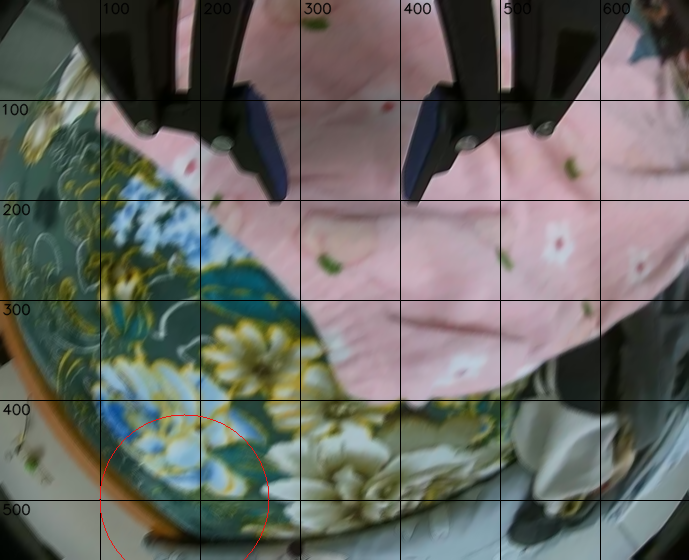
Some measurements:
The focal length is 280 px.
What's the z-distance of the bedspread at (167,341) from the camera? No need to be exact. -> The depth is 17 cm.
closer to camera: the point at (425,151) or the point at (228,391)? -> The nearer one is the point at (425,151).
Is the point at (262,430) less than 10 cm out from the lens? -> No
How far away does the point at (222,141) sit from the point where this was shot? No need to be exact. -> The point at (222,141) sits about 7 cm away.
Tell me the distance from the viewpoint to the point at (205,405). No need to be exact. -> Depth: 18 cm.
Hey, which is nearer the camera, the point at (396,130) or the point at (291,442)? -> The point at (396,130) is in front.
